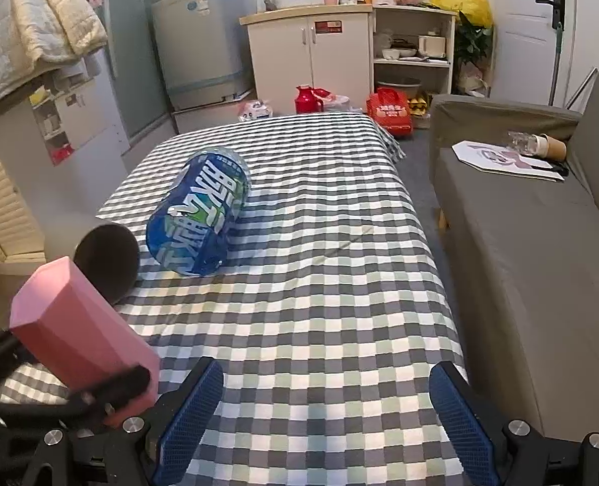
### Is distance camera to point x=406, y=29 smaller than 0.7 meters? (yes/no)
no

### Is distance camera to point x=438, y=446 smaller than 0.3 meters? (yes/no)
yes

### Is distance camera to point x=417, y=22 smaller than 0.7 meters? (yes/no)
no

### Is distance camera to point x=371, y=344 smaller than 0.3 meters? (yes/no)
yes

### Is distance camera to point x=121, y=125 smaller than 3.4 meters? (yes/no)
yes

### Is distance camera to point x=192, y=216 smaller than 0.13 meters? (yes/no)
no

